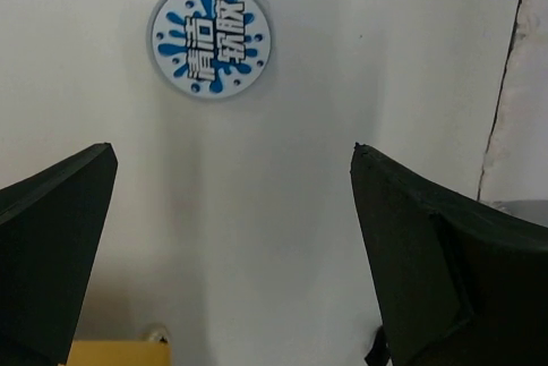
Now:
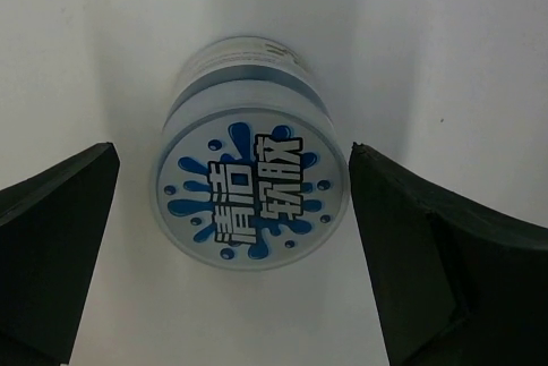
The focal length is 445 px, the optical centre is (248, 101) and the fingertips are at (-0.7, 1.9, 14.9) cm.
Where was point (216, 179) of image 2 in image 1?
[189, 29]
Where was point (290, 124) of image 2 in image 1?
out of view
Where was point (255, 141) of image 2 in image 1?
[215, 2]
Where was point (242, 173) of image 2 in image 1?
[206, 26]
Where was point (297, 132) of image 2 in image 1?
out of view
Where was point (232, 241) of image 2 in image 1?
[199, 78]
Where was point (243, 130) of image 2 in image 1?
out of view
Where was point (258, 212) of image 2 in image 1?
[216, 56]
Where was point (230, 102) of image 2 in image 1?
out of view
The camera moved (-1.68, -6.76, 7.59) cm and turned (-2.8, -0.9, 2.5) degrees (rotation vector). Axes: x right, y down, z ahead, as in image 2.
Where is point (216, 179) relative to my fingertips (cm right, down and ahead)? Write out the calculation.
In image 1: (189, 29)
Lens distortion: small
Corrected for the turn = (189, 29) rotated by (2.8, 0.9, -2.5) degrees = (192, 9)
Shift in y = 9 - 179 = -170 px
Pixels from centre = 9 - 101 = -92 px
Depth = (focal length × move down - pixels from centre × move ahead) / shift = (445 × (-6.76) - (-92) × 7.59) / (-170) = (-3008.2 - (-698.28)) / (-170) = -2309.92 / (-170) = 13.6 cm
Right of the camera = (x - centre x) × depth / focal length = (216 - 248) × 13.6 / 445 = -1.0 cm
Down from the camera = (y - centre y) × depth / focal length = (179 - 101) × 13.6 / 445 = 2.4 cm
Offset = (right, down, depth) - fingertips = (-1.0, 2.4, 13.6) - (-0.7, 1.9, 14.9) = (-0.3, 0.5, -1.3) cm
Between the fingers? yes
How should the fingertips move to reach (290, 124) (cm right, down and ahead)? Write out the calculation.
In image 1: out of view, so can't triangulate
Estimated depth ≈ 13.0 cm
Right of the camera = (x - centre x) × depth / focal length = (290 - 248) × 13.0 / 445 = 1.2 cm
Down from the camera = (y - centre y) × depth / focal length = (124 - 101) × 13.0 / 445 = 0.7 cm
Offset = (right, down, depth) - fingertips = (1.2, 0.7, 13.0) - (-0.7, 1.9, 14.9) = (1.9, -1.2, -1.9) cm
Between the fingers? no
